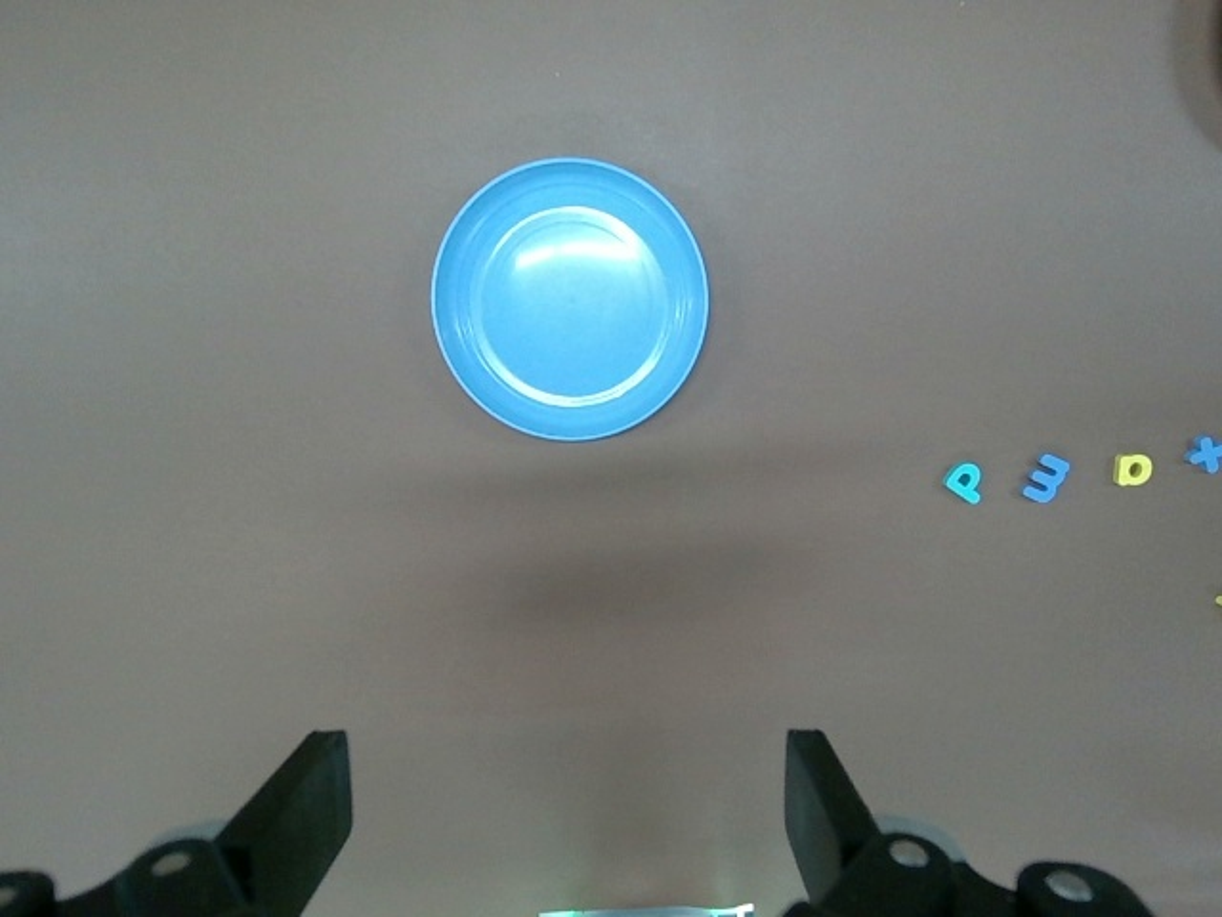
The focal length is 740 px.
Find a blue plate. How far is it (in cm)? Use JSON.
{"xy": [569, 285], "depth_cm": 54.2}
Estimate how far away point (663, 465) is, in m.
0.573
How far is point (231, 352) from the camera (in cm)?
55.7
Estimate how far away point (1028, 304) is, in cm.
54.5
